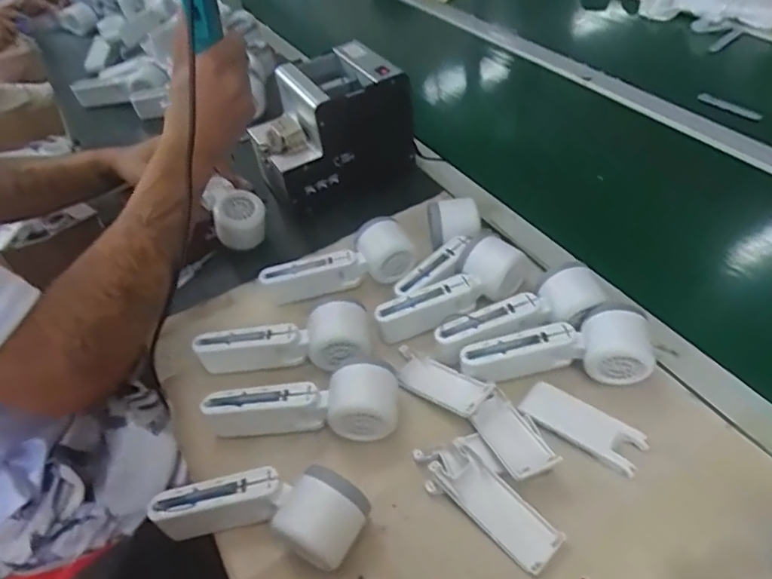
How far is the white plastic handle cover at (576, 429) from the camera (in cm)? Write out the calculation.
Edge pixels: (520, 402), (636, 469)
Physical size: about 11.2 cm
Apparent size = sqrt((636 - 520)^2 + (469 - 402)^2) = 134 px
Focal length: about 560 px
Depth = focal length * physical size / apparent size = 560 * 11.2 / 134 = 46.8 cm
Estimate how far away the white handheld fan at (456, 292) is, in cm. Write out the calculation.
Edge pixels: (376, 322), (523, 253)
Physical size: about 16.3 cm
Apparent size = sqrt((523 - 376)^2 + (322 - 253)^2) = 162 px
Depth = focal length * physical size / apparent size = 560 * 16.3 / 162 = 56.3 cm
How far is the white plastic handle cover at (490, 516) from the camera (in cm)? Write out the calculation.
Edge pixels: (437, 451), (553, 554)
Physical size: about 11.8 cm
Apparent size = sqrt((553 - 437)^2 + (554 - 451)^2) = 155 px
Depth = focal length * physical size / apparent size = 560 * 11.8 / 155 = 42.6 cm
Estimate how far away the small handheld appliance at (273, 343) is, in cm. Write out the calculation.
Edge pixels: (204, 367), (370, 326)
Physical size: about 16.3 cm
Apparent size = sqrt((370 - 204)^2 + (367 - 326)^2) = 171 px
Depth = focal length * physical size / apparent size = 560 * 16.3 / 171 = 53.4 cm
